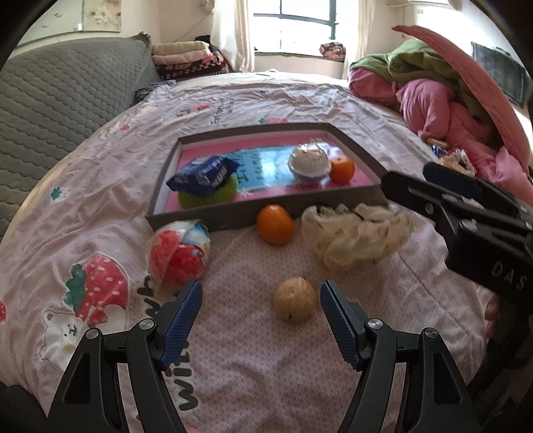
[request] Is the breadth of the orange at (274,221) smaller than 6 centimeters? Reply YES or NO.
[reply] YES
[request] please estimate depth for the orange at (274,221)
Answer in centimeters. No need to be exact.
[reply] Its depth is about 19 centimeters.
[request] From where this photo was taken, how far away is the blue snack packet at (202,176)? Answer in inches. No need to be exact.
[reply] 8 inches from the camera.
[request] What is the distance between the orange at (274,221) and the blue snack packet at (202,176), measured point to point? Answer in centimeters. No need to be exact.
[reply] About 9 centimeters.
